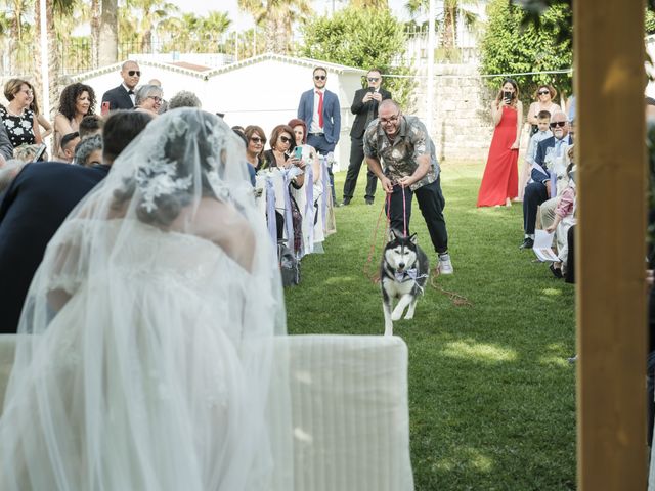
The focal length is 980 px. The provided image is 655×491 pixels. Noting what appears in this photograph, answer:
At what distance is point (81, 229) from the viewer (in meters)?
3.77

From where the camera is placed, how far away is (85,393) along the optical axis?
11.9 feet

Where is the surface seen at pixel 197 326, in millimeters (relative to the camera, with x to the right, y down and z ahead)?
(-484, 302, 3654)

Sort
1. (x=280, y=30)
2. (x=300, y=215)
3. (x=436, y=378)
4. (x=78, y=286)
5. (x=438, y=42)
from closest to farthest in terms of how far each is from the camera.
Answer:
(x=78, y=286) → (x=436, y=378) → (x=300, y=215) → (x=280, y=30) → (x=438, y=42)

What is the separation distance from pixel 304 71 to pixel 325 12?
6598 mm

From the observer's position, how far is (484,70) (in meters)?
31.0

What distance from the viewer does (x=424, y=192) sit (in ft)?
35.1

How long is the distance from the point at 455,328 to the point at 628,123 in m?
5.56

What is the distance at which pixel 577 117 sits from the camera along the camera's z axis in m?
3.01

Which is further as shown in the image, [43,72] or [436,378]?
[43,72]

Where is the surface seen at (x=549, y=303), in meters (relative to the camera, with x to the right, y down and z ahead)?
(2.12, 0.55, 9.42)

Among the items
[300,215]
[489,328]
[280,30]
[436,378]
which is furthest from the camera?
[280,30]

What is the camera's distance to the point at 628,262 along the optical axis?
2977 millimetres

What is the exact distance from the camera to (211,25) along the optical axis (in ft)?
236

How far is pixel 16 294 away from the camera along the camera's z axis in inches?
177

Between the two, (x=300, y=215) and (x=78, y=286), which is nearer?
(x=78, y=286)

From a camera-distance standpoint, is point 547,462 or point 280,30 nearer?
point 547,462

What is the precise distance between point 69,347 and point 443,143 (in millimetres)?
27852

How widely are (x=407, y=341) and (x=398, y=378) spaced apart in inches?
165

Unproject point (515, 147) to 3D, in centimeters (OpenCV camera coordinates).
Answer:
(338, -176, 1773)

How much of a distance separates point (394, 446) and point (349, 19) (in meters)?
31.5

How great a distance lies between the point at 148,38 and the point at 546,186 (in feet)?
178

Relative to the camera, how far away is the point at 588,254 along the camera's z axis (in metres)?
3.00
